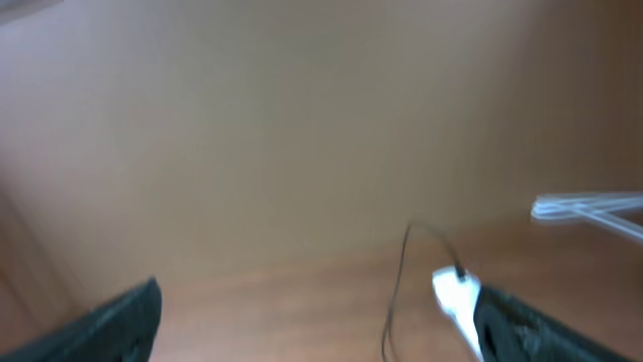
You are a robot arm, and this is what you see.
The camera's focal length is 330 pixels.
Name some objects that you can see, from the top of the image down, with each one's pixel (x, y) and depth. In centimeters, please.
- white plastic object: [597, 208]; 68.9 cm
- white plastic object: [457, 298]; 51.8 cm

